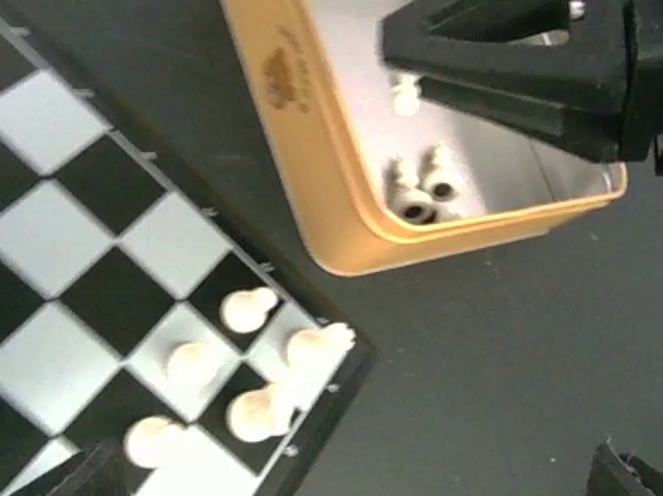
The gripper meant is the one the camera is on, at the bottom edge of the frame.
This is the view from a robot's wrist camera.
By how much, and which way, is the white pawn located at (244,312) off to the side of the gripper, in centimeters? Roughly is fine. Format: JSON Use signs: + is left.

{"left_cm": 4}

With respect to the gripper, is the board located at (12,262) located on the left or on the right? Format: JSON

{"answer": "left"}

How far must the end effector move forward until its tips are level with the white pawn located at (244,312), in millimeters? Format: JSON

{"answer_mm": 145}

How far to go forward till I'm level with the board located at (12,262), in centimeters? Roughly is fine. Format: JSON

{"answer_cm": 12}

